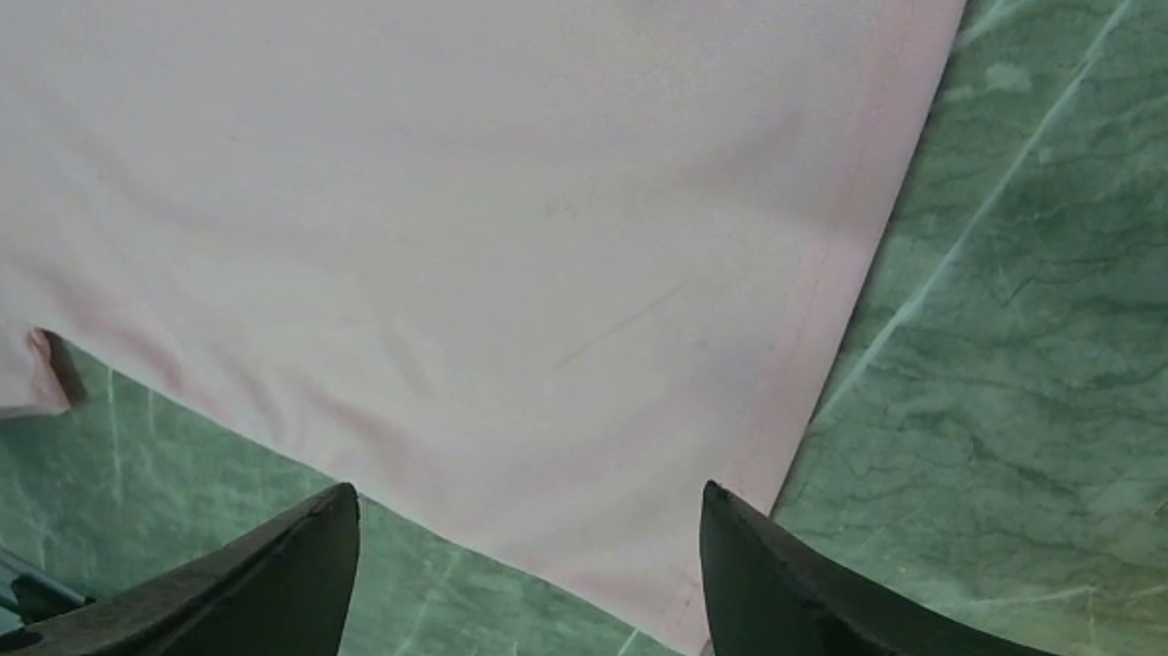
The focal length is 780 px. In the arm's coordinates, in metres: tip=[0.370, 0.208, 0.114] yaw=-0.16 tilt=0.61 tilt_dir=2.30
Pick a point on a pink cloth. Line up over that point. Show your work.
Pink cloth: at (501, 227)
Where the gripper would land: (703, 324)
Gap right in the picture ~ -0.067 m
Gap up in the picture ~ 0.020 m
Picture right, in the arm's axes = (cos(yaw), sin(yaw)) = (cos(-0.16), sin(-0.16)) = (0.987, -0.159)
Picture up, in the arm's axes = (-sin(yaw), cos(yaw)) = (0.159, 0.987)
Move = gap right * picture right + gap up * picture up = -0.067 * (0.987, -0.159) + 0.020 * (0.159, 0.987) = (-0.063, 0.030) m
Target = tip + move = (0.370, 0.208) + (-0.063, 0.030) = (0.307, 0.238) m
Length of the move = sqrt((-0.063)**2 + 0.030**2) = 0.070 m
Already lined up (within 0.02 m)? 0.070 >= 0.02, so no
